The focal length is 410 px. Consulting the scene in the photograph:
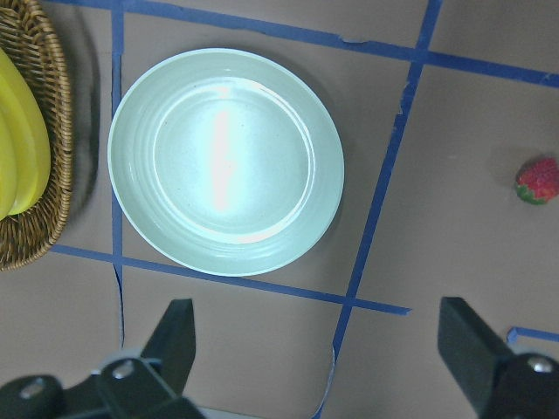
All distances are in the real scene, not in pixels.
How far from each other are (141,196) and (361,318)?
0.813 ft

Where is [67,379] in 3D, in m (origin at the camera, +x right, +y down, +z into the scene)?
(-0.264, 0.207, 0.492)

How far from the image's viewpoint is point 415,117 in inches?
13.22

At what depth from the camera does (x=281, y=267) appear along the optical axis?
404mm

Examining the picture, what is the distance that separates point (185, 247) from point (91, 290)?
133 mm

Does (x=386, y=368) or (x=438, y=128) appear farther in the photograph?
(x=386, y=368)

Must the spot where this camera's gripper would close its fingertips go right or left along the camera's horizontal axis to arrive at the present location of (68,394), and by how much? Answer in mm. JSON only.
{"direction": "left", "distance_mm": 64}

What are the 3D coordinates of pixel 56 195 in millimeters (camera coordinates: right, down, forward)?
(-203, -11, 361)

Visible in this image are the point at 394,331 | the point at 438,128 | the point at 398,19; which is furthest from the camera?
the point at 394,331

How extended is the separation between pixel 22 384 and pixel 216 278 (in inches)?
12.80

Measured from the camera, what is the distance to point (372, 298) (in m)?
0.412

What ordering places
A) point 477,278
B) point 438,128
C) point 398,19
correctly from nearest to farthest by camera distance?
point 398,19 < point 438,128 < point 477,278

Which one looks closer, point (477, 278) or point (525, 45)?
point (525, 45)

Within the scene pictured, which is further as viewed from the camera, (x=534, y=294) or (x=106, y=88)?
(x=534, y=294)

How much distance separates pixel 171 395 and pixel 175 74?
28.4 centimetres

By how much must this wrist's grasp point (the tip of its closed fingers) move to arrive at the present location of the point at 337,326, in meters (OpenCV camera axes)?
(0.043, 0.086, 0.270)

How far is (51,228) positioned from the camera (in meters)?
0.363

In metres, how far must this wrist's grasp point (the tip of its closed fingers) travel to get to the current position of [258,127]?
0.215

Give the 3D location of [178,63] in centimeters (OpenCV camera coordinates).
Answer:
(-8.2, -11.1, 31.1)

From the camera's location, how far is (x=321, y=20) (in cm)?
31.1

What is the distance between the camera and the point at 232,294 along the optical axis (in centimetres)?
42.2

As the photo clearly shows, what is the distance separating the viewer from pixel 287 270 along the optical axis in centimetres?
40.5

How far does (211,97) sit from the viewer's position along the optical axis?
334 millimetres

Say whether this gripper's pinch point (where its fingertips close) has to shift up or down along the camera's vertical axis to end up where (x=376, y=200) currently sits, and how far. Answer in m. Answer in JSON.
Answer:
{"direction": "up", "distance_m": 0.046}

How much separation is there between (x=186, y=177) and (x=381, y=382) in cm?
31.1

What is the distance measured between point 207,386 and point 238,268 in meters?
0.187

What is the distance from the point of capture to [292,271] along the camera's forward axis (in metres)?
0.405
